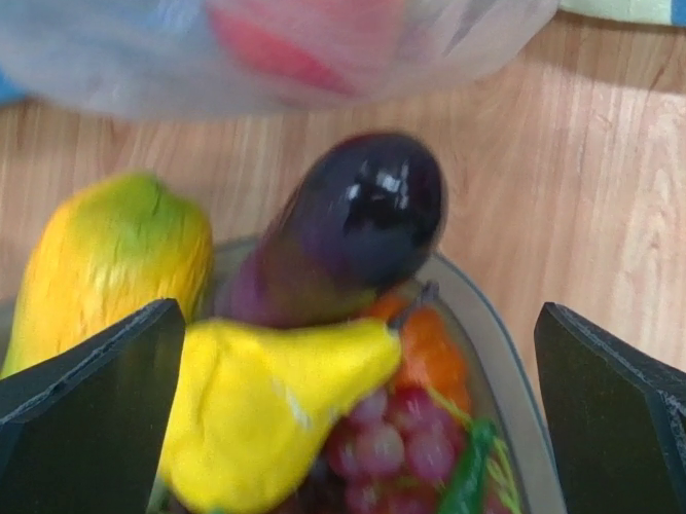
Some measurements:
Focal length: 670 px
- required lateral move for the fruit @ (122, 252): left
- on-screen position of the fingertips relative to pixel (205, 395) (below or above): above
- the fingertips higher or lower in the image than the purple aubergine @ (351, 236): lower
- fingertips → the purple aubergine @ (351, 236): 0.04 m
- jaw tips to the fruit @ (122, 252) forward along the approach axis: 0.06 m
